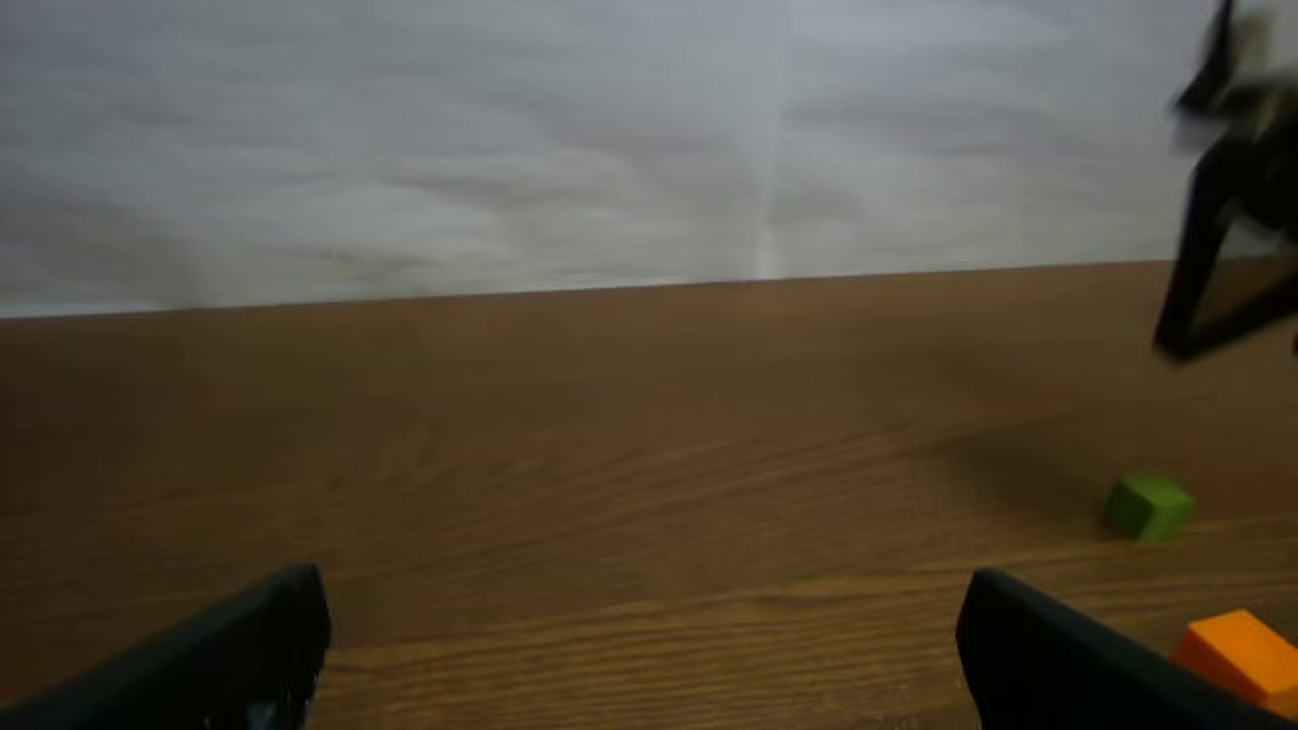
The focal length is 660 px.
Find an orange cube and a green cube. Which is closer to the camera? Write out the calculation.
Orange cube: at (1232, 649), depth ~ 20.8 cm
Green cube: at (1150, 505), depth ~ 35.2 cm
Comparison: 20.8 < 35.2
Answer: orange cube
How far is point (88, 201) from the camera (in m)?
0.528
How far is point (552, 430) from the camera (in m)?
0.440
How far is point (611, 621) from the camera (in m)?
0.307
